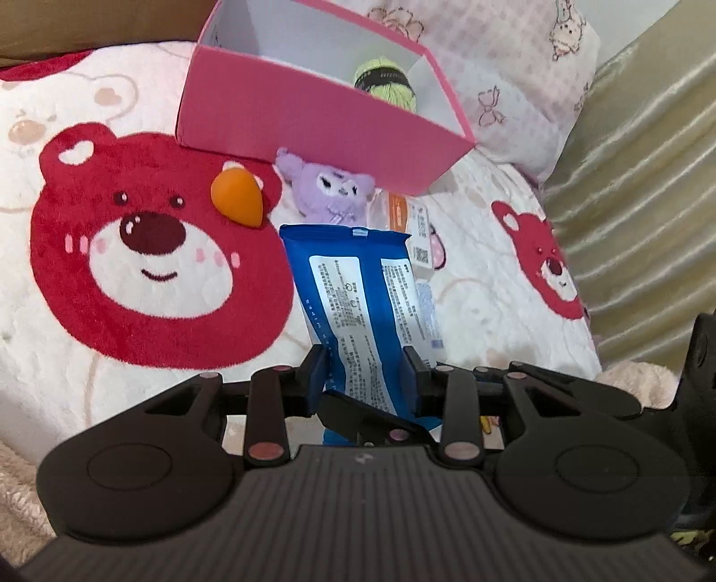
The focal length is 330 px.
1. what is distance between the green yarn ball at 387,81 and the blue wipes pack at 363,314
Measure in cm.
32.8 cm
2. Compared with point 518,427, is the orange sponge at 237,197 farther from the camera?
Yes
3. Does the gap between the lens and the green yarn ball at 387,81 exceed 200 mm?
Yes
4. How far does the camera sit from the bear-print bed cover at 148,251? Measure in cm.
21.2 cm
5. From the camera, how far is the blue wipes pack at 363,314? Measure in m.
0.160 m
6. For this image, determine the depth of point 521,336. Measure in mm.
385 mm
